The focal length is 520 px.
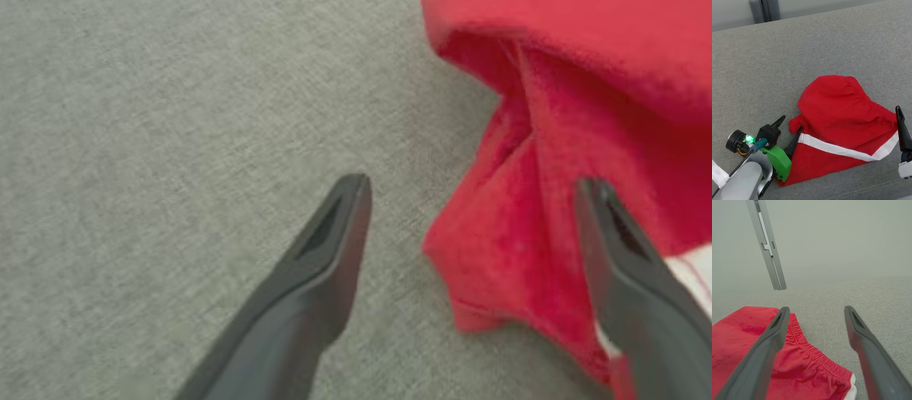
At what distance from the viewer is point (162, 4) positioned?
0.22 meters

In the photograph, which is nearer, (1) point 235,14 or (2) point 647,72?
(2) point 647,72

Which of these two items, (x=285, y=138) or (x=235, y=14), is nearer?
(x=285, y=138)

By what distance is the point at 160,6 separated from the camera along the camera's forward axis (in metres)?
0.22

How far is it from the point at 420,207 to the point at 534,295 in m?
0.04

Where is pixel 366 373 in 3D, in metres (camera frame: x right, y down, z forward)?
(0.003, 0.039, 0.119)

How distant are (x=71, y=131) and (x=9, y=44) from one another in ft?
0.23

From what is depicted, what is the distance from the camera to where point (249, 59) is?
18.8 centimetres

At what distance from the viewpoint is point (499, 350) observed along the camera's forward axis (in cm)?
11.7

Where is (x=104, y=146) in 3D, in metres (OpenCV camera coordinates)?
(-0.075, -0.016, 0.172)

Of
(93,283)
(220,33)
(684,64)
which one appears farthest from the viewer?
(220,33)

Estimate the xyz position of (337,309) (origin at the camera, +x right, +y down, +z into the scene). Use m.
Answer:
(-0.003, 0.017, 0.086)

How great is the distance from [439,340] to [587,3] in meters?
0.08

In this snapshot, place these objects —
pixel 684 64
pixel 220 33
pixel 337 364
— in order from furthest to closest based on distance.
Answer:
pixel 220 33, pixel 337 364, pixel 684 64

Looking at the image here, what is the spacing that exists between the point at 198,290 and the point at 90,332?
2.5 cm

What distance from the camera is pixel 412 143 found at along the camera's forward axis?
6.05 inches

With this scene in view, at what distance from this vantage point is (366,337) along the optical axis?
0.12 meters

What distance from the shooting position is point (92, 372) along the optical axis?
13.0 centimetres

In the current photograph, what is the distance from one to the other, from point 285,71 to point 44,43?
101mm

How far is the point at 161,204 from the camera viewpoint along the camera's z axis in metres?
0.15

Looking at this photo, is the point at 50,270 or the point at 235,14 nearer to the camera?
the point at 50,270

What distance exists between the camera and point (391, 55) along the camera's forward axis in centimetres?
17.8
